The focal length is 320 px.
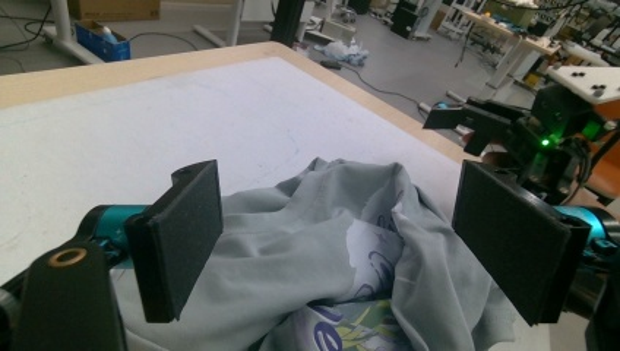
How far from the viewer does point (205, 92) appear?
1.350 feet

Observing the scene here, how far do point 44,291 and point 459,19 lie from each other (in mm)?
5971

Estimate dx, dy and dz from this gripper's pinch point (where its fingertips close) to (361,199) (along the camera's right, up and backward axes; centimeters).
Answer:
(3.3, -1.3, -15.1)

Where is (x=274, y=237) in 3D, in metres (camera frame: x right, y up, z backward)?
(-0.024, -0.042, -0.215)

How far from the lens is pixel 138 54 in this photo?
1.763 metres

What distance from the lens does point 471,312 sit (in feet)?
0.622

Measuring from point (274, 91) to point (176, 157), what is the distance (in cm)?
21.6

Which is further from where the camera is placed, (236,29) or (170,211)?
(236,29)

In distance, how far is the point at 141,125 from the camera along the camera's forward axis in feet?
1.067

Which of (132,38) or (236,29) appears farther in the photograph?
(236,29)

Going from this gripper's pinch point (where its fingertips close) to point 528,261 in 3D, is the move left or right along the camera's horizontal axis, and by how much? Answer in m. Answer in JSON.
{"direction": "right", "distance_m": 0.040}

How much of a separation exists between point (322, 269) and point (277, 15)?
4.493ft

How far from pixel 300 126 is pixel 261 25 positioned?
264.0 centimetres

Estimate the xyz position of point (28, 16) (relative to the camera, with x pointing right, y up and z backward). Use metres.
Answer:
(-1.508, 0.850, -1.691)

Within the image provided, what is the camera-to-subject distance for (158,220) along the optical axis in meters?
0.064

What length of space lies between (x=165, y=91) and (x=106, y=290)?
1.261 feet

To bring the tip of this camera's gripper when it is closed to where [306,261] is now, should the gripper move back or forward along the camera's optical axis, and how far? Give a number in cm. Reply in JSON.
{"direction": "forward", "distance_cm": 8.4}

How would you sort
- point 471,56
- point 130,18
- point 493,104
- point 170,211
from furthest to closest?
point 471,56 → point 130,18 → point 493,104 → point 170,211

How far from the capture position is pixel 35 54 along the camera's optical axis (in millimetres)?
1466

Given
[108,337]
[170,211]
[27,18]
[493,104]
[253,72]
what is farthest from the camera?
[27,18]

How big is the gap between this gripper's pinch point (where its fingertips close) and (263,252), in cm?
10.6

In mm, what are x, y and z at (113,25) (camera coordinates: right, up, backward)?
(-1212, 923, -1936)

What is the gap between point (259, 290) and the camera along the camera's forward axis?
0.588 ft

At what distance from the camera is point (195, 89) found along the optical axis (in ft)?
1.344

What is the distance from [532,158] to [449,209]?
0.127 metres

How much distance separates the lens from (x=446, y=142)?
1.815ft

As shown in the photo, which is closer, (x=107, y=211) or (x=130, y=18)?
(x=107, y=211)
